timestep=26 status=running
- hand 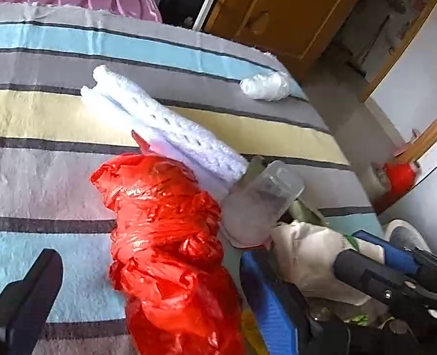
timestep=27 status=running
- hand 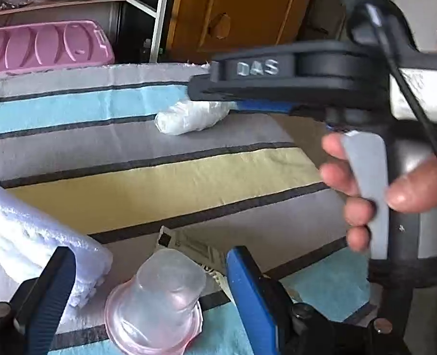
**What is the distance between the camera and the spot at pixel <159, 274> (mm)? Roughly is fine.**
108

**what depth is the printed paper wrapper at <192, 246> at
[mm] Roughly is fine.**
142

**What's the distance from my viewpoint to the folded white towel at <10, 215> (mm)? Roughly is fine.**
110

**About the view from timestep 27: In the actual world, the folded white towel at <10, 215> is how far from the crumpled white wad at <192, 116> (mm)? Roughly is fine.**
154

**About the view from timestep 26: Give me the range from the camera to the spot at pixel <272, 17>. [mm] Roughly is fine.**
1185

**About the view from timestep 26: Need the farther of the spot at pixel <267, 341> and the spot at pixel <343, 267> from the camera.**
spot at pixel <343, 267>

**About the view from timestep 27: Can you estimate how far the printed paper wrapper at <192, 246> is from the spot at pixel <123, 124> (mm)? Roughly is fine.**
127

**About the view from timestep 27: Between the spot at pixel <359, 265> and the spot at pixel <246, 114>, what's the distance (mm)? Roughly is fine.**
172

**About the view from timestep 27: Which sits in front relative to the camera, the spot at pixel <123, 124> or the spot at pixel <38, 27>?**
spot at pixel <123, 124>

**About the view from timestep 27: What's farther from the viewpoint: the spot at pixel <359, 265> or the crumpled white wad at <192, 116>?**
crumpled white wad at <192, 116>

